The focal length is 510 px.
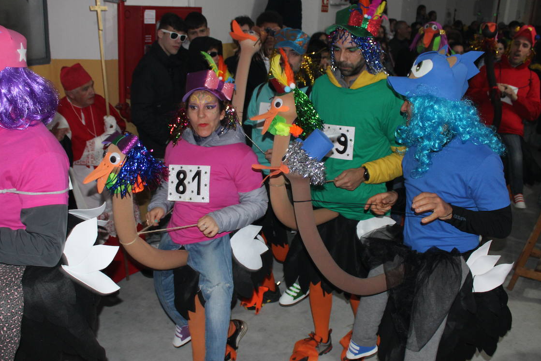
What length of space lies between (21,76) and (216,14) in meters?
4.56

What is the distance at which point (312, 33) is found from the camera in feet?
28.1

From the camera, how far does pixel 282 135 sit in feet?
7.41

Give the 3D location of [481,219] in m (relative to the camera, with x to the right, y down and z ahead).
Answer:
(0.83, 0.15, 2.04)

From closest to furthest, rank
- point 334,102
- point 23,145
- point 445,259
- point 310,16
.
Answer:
point 23,145 < point 445,259 < point 334,102 < point 310,16

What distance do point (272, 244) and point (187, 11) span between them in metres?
2.96

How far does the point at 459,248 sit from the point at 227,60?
124 inches

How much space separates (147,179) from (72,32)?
294cm

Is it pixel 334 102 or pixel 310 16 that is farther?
pixel 310 16

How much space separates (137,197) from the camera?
12.7 ft

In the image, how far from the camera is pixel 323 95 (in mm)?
2808

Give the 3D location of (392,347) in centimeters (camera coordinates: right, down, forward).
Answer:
(54, 75, 228)

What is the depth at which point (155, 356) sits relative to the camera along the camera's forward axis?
9.65 feet

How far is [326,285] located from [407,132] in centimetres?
102

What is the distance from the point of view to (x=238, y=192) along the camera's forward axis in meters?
2.55

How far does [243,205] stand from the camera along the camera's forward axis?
2.46m

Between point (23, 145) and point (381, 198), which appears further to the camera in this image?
point (381, 198)

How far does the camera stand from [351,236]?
2708mm

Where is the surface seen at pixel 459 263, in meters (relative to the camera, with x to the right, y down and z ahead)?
(0.78, 0.34, 2.13)

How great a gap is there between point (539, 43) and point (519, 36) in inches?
215

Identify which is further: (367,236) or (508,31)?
(508,31)

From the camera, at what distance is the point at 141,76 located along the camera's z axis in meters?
3.87

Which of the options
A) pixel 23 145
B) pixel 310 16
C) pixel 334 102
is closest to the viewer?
pixel 23 145
